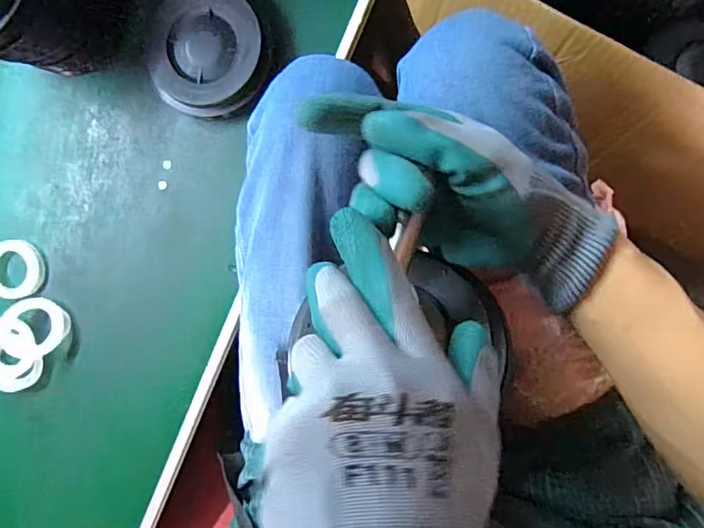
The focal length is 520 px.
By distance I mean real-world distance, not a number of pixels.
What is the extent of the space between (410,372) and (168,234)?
37.6 centimetres

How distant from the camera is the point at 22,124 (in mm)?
509

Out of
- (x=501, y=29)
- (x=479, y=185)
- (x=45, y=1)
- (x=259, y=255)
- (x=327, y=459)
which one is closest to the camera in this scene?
(x=327, y=459)

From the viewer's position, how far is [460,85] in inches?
12.73

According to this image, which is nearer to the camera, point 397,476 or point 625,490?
point 397,476

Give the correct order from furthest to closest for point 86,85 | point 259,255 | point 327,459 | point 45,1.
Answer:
1. point 86,85
2. point 45,1
3. point 259,255
4. point 327,459

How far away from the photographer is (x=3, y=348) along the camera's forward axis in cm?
49.7

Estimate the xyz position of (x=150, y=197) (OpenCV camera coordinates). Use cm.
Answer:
(-19.8, -6.6, 50.0)

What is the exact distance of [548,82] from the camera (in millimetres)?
328

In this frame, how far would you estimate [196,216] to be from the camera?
1.674 feet

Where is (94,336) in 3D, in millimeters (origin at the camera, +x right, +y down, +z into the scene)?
(-265, 74, 528)

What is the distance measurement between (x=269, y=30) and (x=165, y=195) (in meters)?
0.185

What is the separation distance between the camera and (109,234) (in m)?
0.508

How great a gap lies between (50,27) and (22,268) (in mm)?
235

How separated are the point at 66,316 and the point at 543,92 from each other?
0.473 m

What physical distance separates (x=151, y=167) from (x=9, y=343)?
220mm

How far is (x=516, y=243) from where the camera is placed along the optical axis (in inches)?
11.76

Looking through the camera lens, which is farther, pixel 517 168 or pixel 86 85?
pixel 86 85

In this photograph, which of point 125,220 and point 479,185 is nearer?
point 479,185

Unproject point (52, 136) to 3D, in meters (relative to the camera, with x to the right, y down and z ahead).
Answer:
(-0.300, -0.128, 0.504)

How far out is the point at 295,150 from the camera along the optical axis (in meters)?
0.350

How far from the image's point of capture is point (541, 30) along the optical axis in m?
0.427

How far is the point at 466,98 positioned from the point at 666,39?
17.16 inches
